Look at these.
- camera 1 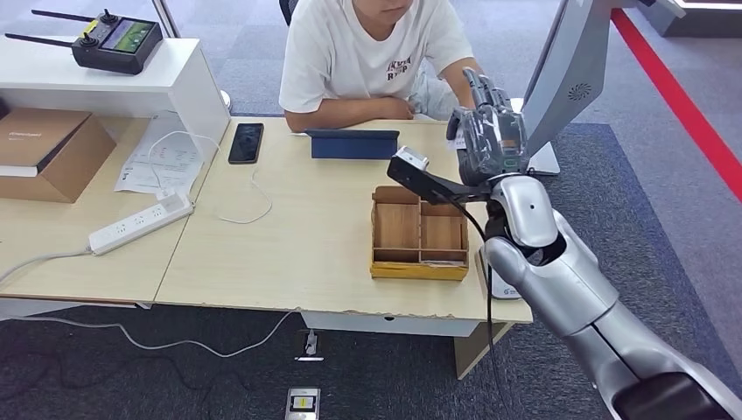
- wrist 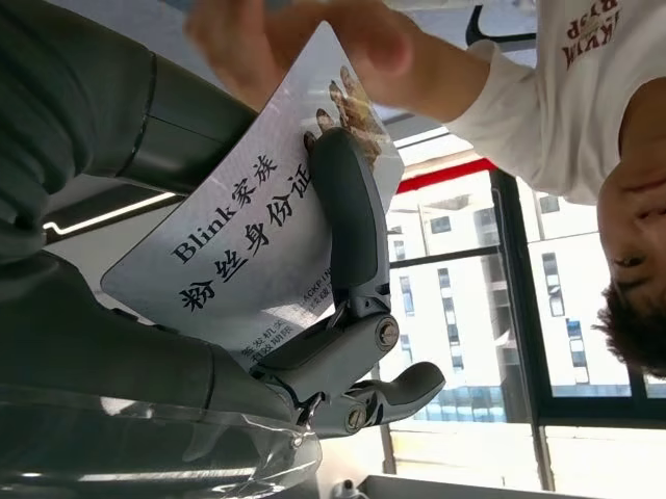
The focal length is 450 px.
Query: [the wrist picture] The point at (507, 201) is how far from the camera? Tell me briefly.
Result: I'd say 10.4 feet.
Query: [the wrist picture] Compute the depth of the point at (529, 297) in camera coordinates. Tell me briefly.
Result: The camera is 10.2 feet from the point at (529, 297).
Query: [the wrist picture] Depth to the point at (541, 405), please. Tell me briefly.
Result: 10.0 feet or so.
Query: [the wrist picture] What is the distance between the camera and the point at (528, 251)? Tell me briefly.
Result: About 10.2 feet from the camera.
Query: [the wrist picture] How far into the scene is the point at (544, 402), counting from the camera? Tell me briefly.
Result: The camera is 10.0 feet from the point at (544, 402).
